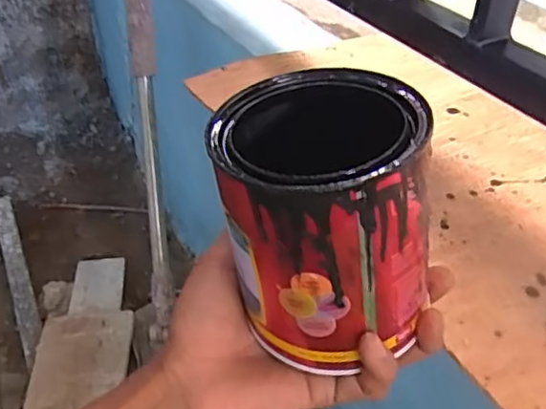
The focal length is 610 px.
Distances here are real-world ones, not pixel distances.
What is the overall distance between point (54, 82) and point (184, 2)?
0.61m

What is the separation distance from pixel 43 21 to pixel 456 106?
96.6cm

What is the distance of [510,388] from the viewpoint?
37.9cm

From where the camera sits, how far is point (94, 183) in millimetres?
1238

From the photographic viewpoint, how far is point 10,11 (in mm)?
1200

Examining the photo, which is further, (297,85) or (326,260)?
(297,85)

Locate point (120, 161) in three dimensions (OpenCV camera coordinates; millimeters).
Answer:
(-336, -96, 1306)

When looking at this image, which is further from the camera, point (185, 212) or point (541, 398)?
point (185, 212)

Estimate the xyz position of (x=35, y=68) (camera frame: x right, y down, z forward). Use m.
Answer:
(-0.528, -0.303, 1.293)

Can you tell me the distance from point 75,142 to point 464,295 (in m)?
1.09

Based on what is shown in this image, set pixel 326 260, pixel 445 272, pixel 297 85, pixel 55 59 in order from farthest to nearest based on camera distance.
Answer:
pixel 55 59, pixel 445 272, pixel 297 85, pixel 326 260

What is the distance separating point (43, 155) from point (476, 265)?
1.06 metres

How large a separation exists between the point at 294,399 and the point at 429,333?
0.257 feet

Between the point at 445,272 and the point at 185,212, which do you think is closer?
the point at 445,272

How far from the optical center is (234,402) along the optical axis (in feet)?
1.06

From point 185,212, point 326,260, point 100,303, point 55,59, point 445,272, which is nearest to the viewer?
point 326,260

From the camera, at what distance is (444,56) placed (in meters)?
0.52

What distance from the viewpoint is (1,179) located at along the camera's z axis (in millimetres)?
1215

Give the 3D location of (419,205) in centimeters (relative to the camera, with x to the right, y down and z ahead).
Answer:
(6.5, 0.0, 28.4)

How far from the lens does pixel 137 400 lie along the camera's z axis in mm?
330

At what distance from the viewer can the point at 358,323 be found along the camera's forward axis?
0.30 metres

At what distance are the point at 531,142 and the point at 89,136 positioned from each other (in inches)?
39.94

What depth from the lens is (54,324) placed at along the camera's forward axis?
2.821ft
